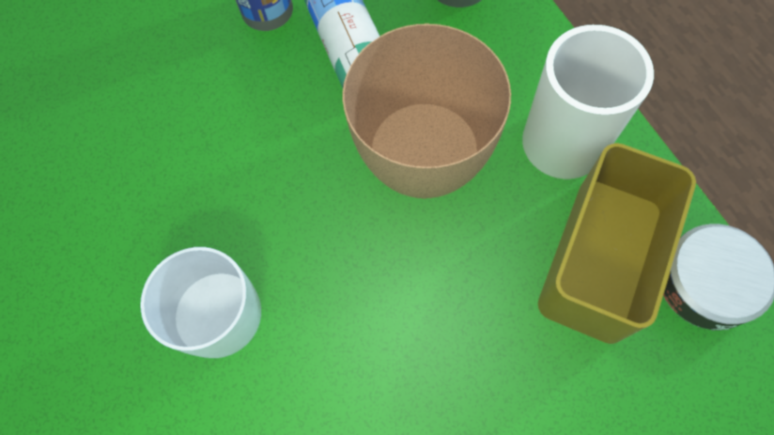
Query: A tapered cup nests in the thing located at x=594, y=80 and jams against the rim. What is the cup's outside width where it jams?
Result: about 7.1 centimeters
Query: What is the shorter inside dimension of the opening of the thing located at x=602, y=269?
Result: about 7.0 centimeters
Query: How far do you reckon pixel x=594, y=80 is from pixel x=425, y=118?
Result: about 15.6 centimeters
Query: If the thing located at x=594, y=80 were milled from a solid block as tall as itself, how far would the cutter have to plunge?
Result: about 11.1 centimeters
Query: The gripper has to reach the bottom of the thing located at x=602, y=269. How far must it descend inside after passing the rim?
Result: about 6.7 centimeters
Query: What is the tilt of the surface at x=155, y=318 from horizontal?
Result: about 89°
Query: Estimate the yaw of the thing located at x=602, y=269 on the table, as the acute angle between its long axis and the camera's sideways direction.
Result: about 66°
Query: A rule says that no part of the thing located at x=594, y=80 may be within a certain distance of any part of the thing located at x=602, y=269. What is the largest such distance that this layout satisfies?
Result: about 0.5 centimeters
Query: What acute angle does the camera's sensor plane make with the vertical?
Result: about 68°
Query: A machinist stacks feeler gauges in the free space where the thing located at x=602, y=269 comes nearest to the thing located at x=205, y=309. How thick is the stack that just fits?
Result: about 23.6 centimeters
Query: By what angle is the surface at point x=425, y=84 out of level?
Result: about 74°
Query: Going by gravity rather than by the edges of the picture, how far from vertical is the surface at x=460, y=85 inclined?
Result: about 13°
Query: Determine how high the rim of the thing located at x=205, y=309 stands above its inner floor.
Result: about 5.9 centimeters
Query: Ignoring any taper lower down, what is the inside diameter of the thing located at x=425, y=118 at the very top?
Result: about 13.1 centimeters
